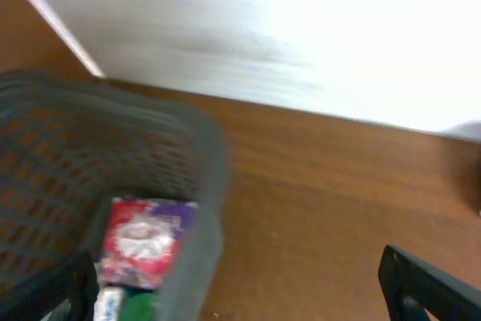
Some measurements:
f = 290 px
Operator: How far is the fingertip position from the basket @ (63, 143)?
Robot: 37 cm
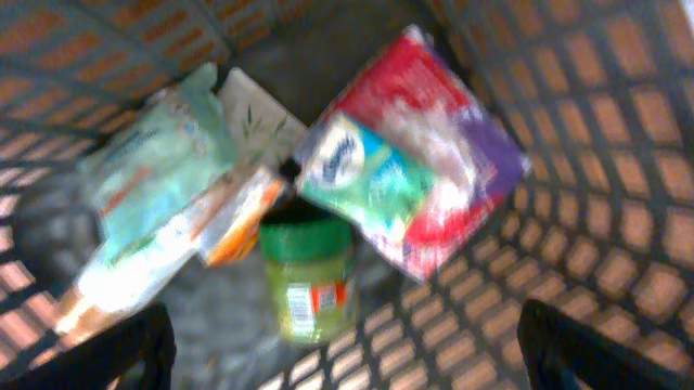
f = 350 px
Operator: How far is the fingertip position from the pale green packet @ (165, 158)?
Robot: 17 cm
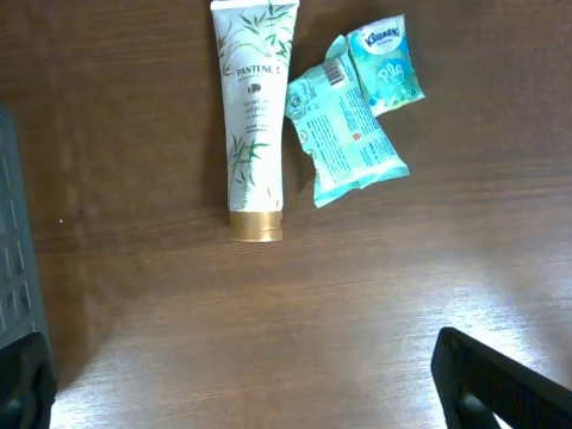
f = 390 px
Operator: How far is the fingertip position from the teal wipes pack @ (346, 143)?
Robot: 26 cm
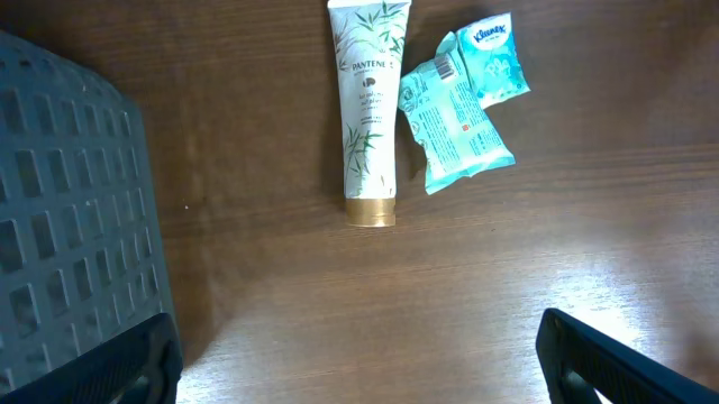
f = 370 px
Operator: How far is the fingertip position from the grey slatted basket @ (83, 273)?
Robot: 24 cm
